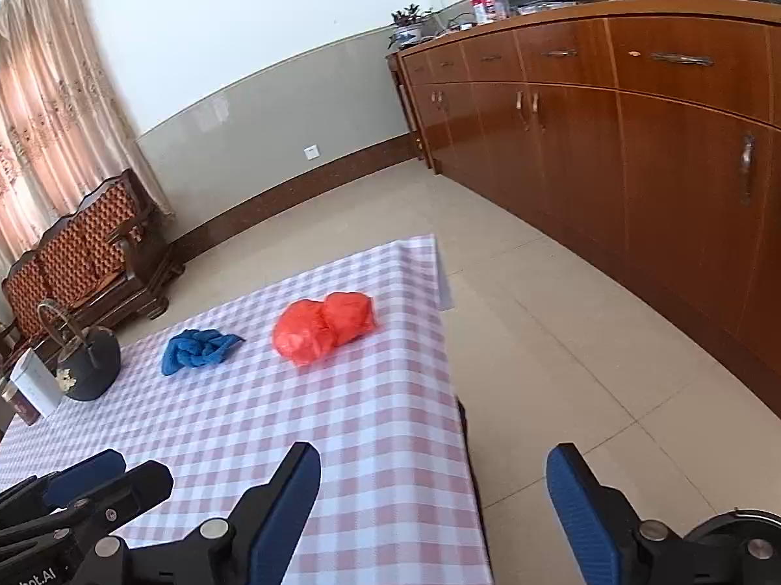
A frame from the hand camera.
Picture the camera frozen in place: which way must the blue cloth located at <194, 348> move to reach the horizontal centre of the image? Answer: Right.
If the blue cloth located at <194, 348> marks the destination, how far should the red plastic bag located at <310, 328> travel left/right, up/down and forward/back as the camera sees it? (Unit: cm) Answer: 18.5 cm left / 2.1 cm down / 7.7 cm forward.
